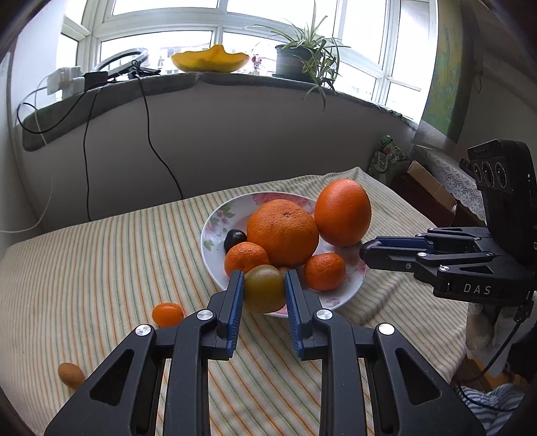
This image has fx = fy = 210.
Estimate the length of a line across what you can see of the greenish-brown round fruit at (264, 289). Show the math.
Actual size ≈ 3.1 cm
Edge pixels: (264, 264), (264, 313)
Size in the image = 313 − 264 = 49 px
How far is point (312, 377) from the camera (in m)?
0.129
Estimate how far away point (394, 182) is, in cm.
75.5
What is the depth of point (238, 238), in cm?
20.3
